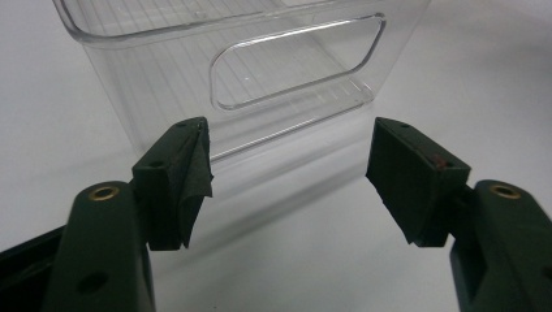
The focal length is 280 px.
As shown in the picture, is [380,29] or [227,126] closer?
[380,29]

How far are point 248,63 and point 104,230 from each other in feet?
0.528

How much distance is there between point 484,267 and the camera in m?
0.063

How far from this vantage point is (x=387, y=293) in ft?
0.416

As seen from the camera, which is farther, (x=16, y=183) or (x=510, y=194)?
(x=16, y=183)

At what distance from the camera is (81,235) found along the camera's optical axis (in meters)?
0.059

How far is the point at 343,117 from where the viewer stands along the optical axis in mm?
184

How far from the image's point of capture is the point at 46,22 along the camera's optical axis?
19.5 centimetres

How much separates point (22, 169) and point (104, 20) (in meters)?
0.127

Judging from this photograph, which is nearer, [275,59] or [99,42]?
[99,42]

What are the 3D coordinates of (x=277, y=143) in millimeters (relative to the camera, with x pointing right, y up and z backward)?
(1, 7, -164)

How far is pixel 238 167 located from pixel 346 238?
0.066 m

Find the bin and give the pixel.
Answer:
[143, 130]

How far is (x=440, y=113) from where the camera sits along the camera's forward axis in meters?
0.200

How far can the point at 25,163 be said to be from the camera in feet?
0.446

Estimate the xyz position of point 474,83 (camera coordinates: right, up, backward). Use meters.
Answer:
(0.161, 0.059, -0.227)

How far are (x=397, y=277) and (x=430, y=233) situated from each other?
0.200 feet

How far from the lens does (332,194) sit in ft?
0.496
